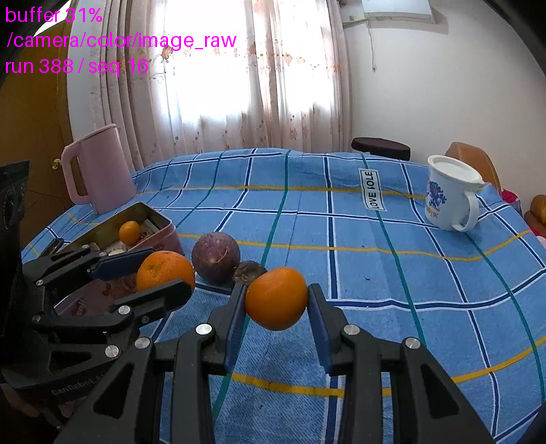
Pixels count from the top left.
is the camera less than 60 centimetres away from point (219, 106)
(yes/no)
no
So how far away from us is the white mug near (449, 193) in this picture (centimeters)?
21.4 centimetres
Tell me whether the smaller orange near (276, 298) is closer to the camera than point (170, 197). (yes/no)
yes
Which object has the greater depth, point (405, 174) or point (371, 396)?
point (405, 174)
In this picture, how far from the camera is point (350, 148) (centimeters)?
218.8 centimetres
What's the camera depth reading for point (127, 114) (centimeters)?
72.2 centimetres
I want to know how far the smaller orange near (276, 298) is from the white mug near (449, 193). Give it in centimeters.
28.3 centimetres
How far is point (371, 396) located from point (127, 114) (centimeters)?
121.9 centimetres
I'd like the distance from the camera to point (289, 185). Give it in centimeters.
37.3 centimetres
